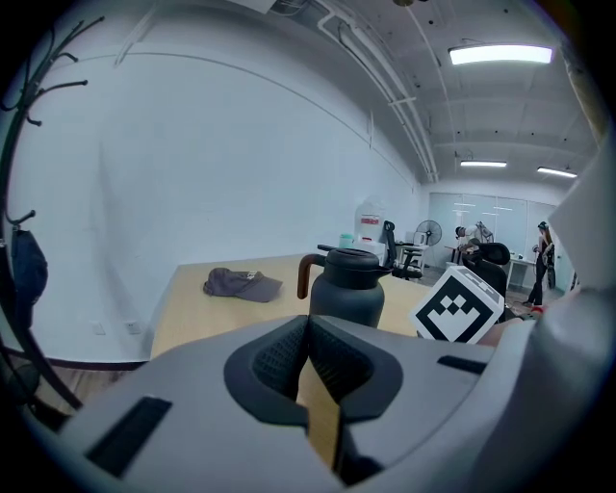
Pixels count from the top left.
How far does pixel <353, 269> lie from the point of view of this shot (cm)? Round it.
about 22 centimeters

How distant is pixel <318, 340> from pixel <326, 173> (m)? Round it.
about 1.44 meters

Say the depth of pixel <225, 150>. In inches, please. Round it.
about 30 inches

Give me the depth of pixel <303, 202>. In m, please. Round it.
about 1.20 meters

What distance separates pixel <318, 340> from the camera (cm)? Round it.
about 9 centimeters

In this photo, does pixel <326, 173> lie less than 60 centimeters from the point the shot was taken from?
nope

